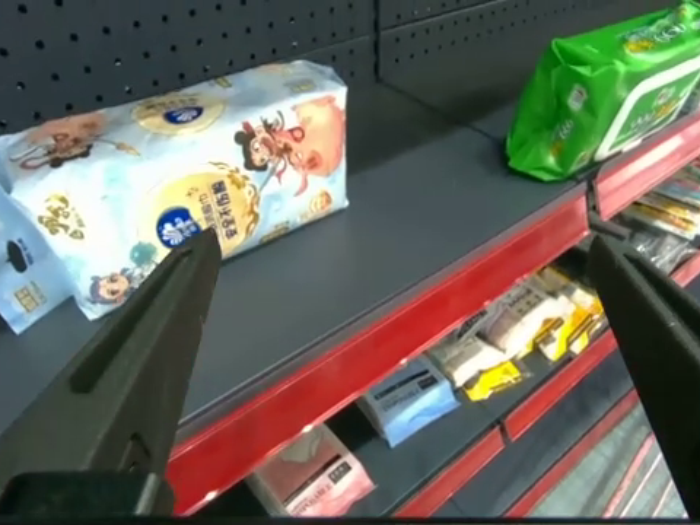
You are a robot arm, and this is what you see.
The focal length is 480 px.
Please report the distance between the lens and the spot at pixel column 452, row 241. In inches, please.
13.5 inches
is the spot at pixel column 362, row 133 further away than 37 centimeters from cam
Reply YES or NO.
YES
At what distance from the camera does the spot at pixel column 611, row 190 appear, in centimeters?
40.4 centimeters
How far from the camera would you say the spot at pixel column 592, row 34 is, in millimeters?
370 millimeters
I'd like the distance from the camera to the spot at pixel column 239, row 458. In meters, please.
0.270 meters
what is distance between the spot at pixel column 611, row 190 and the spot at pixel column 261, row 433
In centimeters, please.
34.6 centimeters
